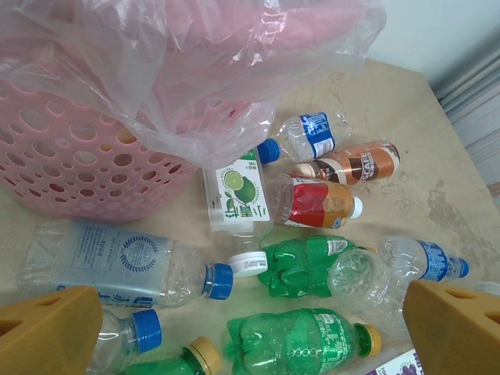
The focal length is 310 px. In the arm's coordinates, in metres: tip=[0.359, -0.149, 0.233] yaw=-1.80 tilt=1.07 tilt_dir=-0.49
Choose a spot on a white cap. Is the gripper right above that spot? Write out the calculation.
White cap: at (251, 263)
Going straight down, the gripper lands at: (150, 342)
Gap right in the picture ≈ 0.083 m
Gap up in the picture ≈ 0.072 m
Picture right, in the arm's axes = (cos(yaw), sin(yaw)) = (cos(-1.80), sin(-1.80)) = (-0.227, -0.974)
Picture up, in the arm's axes = (-sin(yaw), cos(yaw)) = (0.974, -0.227)
Move = gap right × picture right + gap up × picture up = 0.083 × (-0.227, -0.974) + 0.072 × (0.974, -0.227) = (0.051, -0.097) m
Goal = tip + move = (0.359, -0.149) + (0.051, -0.097) = (0.410, -0.246) m
Distance to move = √(0.051² + (-0.097)²) = 0.110 m
Lined up (within 0.02 m)? 0.110 ≥ 0.02, so no
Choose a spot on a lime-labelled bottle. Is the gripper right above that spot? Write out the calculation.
Lime-labelled bottle: at (311, 341)
Going straight down, the gripper lands at: (150, 342)
Gap right in the picture ≈ 0.133 m
Gap up in the picture ≈ 0.004 m
Picture right, in the arm's axes = (cos(yaw), sin(yaw)) = (cos(-1.80), sin(-1.80)) = (-0.227, -0.974)
Picture up, in the arm's axes = (-sin(yaw), cos(yaw)) = (0.974, -0.227)
Move = gap right × picture right + gap up × picture up = 0.133 × (-0.227, -0.974) + 0.004 × (0.974, -0.227) = (-0.026, -0.130) m
Goal = tip + move = (0.359, -0.149) + (-0.026, -0.130) = (0.333, -0.279) m
Distance to move = √((-0.026)² + (-0.130)²) = 0.133 m
Lined up (within 0.02 m)? 0.133 ≥ 0.02, so no
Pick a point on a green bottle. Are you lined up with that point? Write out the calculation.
Green bottle: at (299, 262)
Going straight down, the gripper lands at: (150, 342)
Gap right in the picture ≈ 0.134 m
Gap up in the picture ≈ 0.078 m
Picture right, in the arm's axes = (cos(yaw), sin(yaw)) = (cos(-1.80), sin(-1.80)) = (-0.227, -0.974)
Picture up, in the arm's axes = (-sin(yaw), cos(yaw)) = (0.974, -0.227)
Move = gap right × picture right + gap up × picture up = 0.134 × (-0.227, -0.974) + 0.078 × (0.974, -0.227) = (0.046, -0.148) m
Goal = tip + move = (0.359, -0.149) + (0.046, -0.148) = (0.405, -0.297) m
Distance to move = √(0.046² + (-0.148)²) = 0.155 m
Lined up (within 0.02 m)? 0.155 ≥ 0.02, so no
